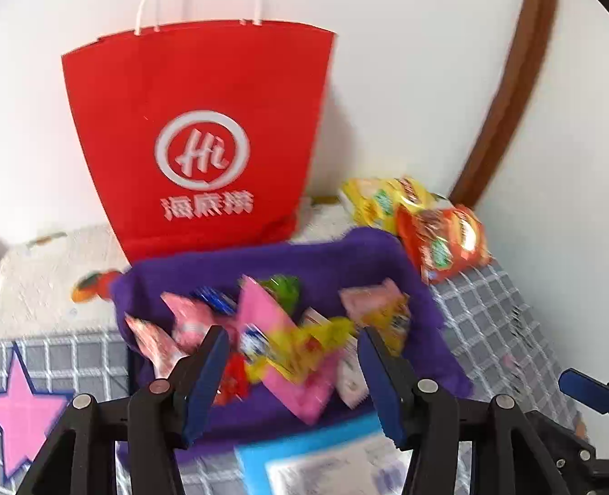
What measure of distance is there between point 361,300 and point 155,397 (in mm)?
279

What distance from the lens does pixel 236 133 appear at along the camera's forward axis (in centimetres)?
22.7

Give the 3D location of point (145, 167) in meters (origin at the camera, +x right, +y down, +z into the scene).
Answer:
(-0.144, -0.075, 0.219)

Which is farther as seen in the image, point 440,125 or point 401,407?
point 440,125

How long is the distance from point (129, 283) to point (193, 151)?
0.515 ft

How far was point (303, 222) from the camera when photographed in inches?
16.56

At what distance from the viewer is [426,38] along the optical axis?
312 millimetres

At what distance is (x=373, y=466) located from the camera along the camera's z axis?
0.16m

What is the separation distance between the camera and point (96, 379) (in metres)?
0.21

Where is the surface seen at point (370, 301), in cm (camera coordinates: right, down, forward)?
(7.8, 6.3, 31.8)

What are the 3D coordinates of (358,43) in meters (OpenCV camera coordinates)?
(0.077, -0.278, 0.302)

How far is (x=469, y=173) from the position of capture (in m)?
0.57

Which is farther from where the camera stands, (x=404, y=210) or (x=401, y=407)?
(x=404, y=210)

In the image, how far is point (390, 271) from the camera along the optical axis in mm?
347

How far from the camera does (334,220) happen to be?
436 mm

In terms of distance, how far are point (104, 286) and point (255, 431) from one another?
25.2cm

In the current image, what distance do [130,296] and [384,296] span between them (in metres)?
0.29

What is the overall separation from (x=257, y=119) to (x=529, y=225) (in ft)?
1.96

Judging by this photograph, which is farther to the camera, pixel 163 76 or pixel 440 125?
pixel 440 125

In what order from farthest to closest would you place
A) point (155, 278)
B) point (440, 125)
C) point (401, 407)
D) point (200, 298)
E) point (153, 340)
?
point (440, 125)
point (155, 278)
point (200, 298)
point (153, 340)
point (401, 407)

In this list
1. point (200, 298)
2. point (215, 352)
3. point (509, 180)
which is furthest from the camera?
point (509, 180)

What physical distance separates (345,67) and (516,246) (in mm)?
528

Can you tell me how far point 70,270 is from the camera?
28.5cm
